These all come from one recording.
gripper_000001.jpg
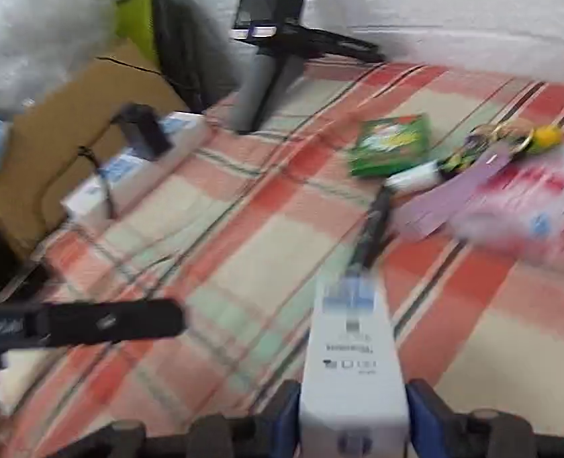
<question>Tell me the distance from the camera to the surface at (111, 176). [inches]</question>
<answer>21.5 inches.</answer>
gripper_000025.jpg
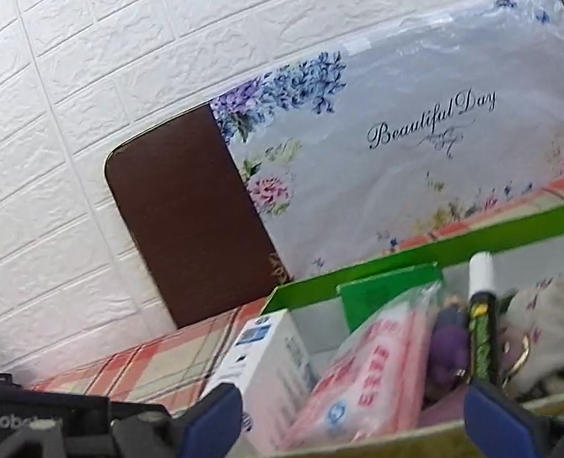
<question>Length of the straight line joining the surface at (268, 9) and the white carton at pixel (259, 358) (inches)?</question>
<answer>17.8 inches.</answer>
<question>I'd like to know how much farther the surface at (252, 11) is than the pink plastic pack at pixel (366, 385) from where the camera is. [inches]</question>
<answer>14.4 inches.</answer>
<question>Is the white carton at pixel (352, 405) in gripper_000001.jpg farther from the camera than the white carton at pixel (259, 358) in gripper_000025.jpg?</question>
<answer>Nope.</answer>
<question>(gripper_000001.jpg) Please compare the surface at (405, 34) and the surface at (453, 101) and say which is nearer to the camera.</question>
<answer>The surface at (453, 101).</answer>
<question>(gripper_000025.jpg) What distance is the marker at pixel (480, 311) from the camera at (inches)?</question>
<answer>9.7 inches.</answer>
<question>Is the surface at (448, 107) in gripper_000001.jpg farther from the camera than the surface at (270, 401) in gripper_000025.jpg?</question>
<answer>Yep.</answer>
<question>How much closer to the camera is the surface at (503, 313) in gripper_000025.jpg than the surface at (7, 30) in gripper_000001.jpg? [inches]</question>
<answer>15.0 inches.</answer>
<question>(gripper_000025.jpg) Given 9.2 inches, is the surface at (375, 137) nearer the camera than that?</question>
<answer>Nope.</answer>
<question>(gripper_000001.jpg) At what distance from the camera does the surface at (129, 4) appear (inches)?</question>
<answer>31.8 inches.</answer>
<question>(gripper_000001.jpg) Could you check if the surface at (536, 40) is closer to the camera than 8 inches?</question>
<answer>Nope.</answer>
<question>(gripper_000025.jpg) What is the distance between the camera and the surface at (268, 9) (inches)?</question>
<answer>22.7 inches.</answer>
